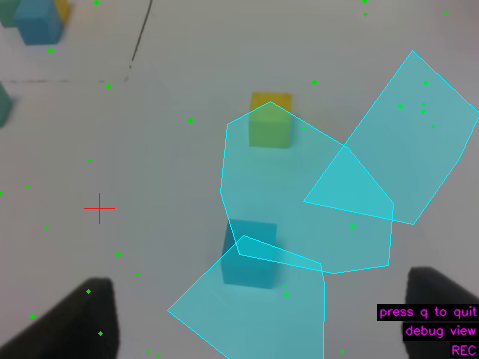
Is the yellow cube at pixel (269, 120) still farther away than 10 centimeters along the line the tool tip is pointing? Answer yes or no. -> yes
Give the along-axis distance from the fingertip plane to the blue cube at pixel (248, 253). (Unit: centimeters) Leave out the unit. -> 19.5
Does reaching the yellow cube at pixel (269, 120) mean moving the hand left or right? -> right
